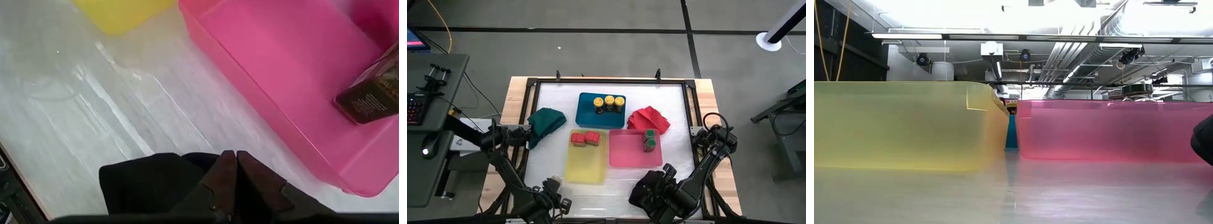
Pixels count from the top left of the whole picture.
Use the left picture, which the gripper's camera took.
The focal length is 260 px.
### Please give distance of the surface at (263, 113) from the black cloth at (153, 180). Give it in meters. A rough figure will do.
Approximately 0.13 m

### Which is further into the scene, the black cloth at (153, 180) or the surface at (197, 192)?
The black cloth at (153, 180)

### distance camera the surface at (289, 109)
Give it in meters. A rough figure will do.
Approximately 0.28 m

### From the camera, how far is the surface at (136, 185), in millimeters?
Approximately 215 mm

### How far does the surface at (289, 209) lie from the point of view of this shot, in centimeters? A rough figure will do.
Approximately 6 cm

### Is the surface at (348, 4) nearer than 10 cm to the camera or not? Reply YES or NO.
NO

